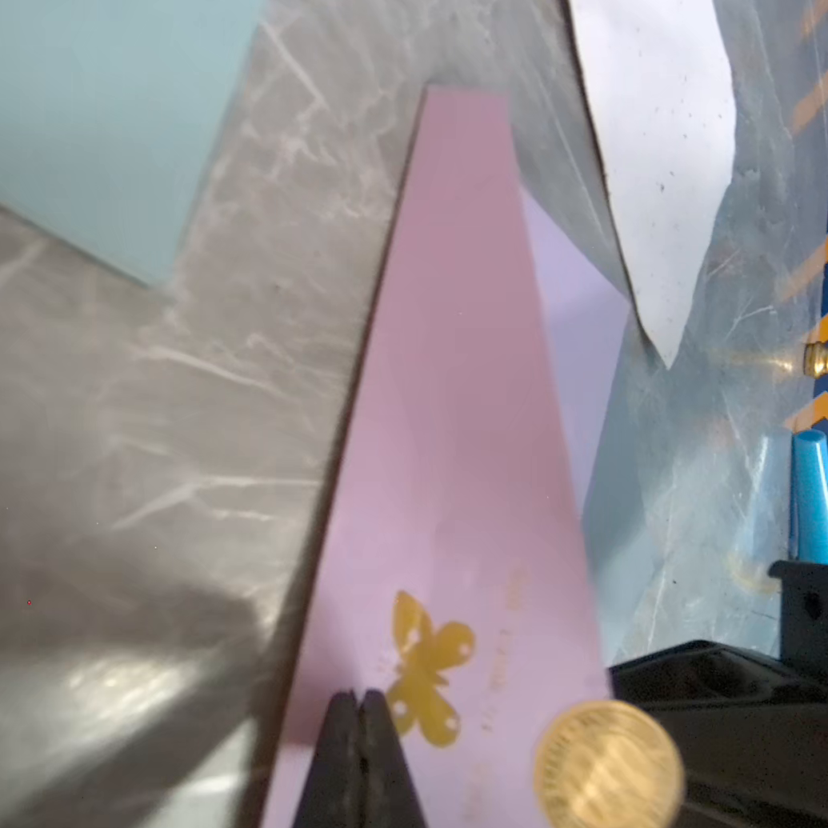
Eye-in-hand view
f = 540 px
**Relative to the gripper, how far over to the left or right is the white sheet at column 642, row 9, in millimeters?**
right: 97 mm

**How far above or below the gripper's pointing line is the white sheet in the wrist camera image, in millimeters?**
up: 121 mm

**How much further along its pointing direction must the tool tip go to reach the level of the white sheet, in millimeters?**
161 mm

